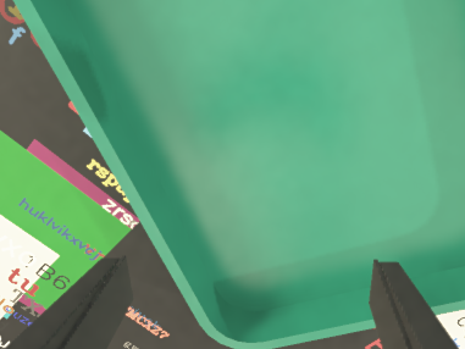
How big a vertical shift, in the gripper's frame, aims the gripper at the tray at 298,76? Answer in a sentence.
From the hand camera's perspective, the tray is offset from the gripper centerline by 0.053 meters up.
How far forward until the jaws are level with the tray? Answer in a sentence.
Along the tool axis, the tray sits beyond the tool tip by 0.056 meters.
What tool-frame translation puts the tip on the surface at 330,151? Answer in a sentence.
Along the gripper's own axes, the surface at 330,151 is offset from the fingertips by 0.030 meters right, 0.021 meters up and 0.058 meters forward.
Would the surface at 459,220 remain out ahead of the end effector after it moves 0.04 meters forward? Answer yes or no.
Yes.
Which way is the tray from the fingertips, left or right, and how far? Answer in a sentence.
The lateral offset of the tray from the gripper fingertips is 0.016 meters right.
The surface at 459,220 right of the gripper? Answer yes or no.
Yes.
